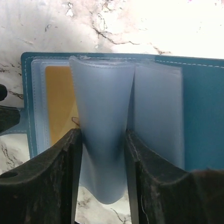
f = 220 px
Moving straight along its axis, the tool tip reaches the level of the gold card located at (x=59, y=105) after 1.5cm.
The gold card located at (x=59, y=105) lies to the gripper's left.
